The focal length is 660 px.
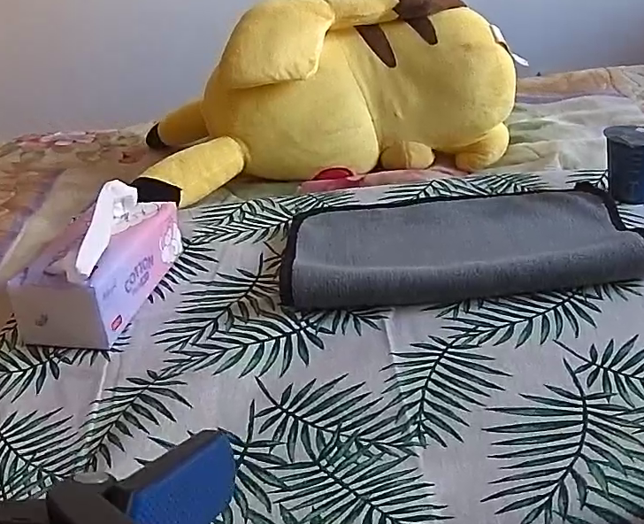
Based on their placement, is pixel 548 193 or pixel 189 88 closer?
pixel 548 193

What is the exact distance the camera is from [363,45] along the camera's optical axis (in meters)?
0.756

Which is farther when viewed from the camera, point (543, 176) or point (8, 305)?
point (543, 176)

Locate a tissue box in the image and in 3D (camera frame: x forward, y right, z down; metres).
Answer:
(99, 273), at (0.455, -0.161, 0.008)

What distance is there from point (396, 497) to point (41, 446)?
225 mm

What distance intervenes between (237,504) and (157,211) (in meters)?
0.301

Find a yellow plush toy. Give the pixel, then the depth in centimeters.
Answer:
[355,91], 74.7 centimeters

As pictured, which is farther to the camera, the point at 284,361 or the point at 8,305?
the point at 8,305

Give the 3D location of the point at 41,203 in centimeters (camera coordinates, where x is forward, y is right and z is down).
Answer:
(76.6, -35.3, -7.3)

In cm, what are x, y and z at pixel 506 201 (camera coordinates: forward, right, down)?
(59.9, 17.2, -5.8)

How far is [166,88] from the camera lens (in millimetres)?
1765

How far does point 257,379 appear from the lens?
1.359 ft

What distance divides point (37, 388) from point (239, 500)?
0.198 meters

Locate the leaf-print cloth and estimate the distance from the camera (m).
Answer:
(434, 396), 0.378 m

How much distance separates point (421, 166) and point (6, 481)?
58.5 cm

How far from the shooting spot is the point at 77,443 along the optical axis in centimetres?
37.4

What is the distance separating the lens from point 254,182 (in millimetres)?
763

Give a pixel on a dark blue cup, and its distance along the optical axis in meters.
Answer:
(635,163), 0.570 meters

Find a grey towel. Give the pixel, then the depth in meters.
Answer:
[465,247], 0.516 meters

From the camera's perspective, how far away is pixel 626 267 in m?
0.455

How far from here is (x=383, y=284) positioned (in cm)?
47.1

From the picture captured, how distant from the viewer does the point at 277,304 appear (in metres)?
0.494
